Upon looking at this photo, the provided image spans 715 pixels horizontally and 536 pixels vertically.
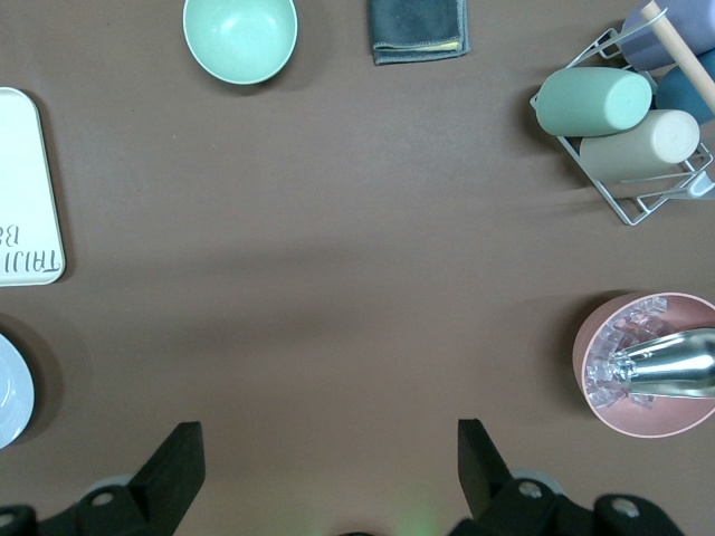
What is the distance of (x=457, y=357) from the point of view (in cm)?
64.1

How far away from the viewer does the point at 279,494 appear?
26.94 inches

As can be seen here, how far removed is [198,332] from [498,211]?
0.47 meters

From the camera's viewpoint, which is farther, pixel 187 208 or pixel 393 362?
pixel 393 362

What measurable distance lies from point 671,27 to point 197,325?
0.66 metres

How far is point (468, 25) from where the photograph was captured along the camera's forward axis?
557mm

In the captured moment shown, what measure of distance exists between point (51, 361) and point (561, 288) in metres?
0.76

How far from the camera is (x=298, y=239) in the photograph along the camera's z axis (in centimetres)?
61.0

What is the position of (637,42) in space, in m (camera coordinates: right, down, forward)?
(0.306, -0.250, 0.472)

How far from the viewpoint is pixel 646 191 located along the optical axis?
1.944 feet

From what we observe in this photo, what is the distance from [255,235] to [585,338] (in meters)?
0.47

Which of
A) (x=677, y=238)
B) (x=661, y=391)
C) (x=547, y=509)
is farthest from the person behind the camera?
(x=677, y=238)

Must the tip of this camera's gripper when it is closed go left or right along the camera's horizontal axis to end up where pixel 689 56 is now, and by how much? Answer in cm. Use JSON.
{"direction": "right", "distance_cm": 31.8}

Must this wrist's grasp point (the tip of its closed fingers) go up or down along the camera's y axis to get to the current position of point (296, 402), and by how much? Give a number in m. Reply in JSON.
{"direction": "down", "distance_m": 0.142}

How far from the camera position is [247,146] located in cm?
58.7

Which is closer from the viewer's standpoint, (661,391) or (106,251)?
(661,391)

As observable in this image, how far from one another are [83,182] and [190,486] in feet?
1.96

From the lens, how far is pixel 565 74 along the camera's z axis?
0.49 m

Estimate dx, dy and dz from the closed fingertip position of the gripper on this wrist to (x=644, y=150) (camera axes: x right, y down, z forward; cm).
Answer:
(30.6, -18.4, 28.2)

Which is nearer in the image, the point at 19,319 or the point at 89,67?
the point at 89,67

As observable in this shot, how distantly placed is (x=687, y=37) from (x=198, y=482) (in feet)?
1.86

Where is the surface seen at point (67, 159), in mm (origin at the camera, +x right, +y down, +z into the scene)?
(-404, -153, 592)

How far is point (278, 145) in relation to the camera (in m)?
0.59

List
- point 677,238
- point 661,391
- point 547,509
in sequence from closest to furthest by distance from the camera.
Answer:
point 547,509
point 661,391
point 677,238

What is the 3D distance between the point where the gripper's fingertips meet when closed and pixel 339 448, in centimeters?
55.0

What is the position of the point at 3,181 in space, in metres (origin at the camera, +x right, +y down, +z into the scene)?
(-0.495, -0.123, 0.595)

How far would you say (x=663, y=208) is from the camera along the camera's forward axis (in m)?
0.60
